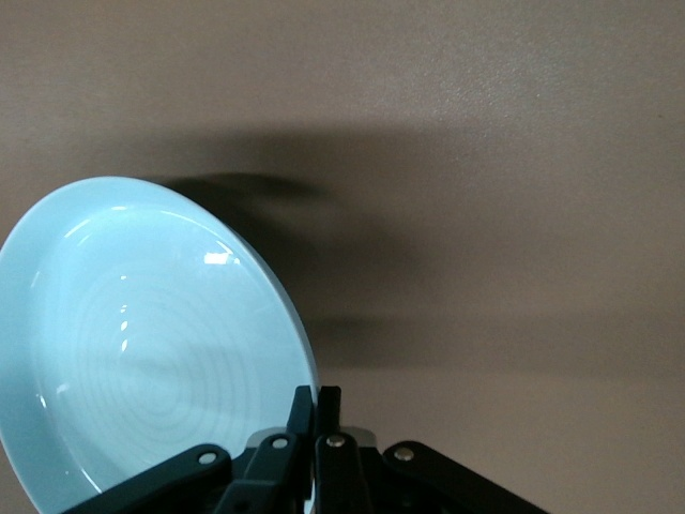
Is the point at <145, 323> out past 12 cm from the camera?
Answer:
yes
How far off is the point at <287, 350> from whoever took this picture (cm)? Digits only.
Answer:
16.3
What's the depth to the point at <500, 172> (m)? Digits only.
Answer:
0.179
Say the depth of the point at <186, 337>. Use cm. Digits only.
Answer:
17.7
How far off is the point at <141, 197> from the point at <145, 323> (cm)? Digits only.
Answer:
5.7
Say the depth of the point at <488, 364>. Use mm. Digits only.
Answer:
206
